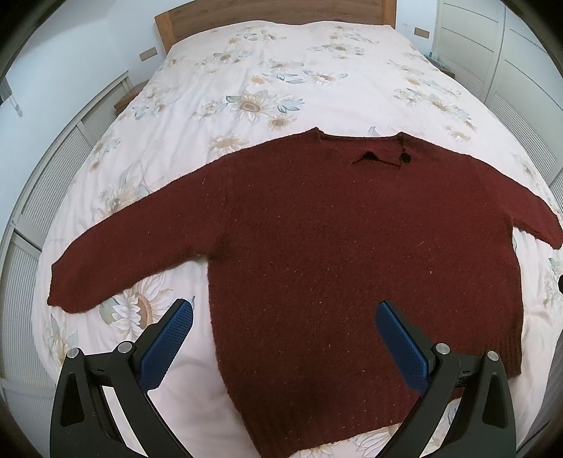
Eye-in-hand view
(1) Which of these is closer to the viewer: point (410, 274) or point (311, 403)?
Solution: Point (311, 403)
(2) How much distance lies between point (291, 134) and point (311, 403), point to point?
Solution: 41.4 cm
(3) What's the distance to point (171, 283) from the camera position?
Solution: 25.4 cm
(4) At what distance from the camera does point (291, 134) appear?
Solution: 37.2 cm
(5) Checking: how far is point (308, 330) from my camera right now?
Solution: 21.4 cm
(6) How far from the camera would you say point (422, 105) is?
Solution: 42.6 cm
